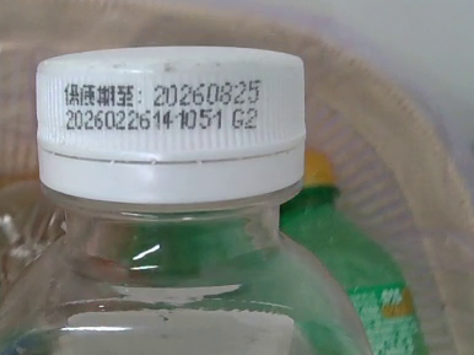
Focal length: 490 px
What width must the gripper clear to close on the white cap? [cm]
1.9 cm
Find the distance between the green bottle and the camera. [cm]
18.6 cm
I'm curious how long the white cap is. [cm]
3.7 cm
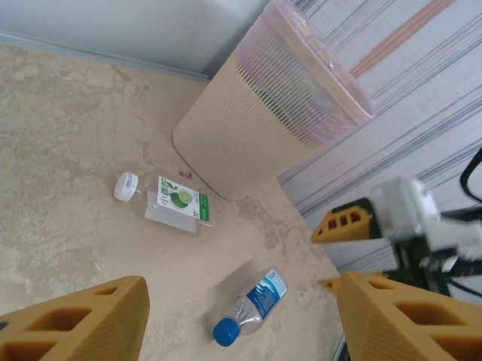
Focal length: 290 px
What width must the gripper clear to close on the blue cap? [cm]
3.4 cm
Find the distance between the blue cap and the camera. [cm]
37.4 cm
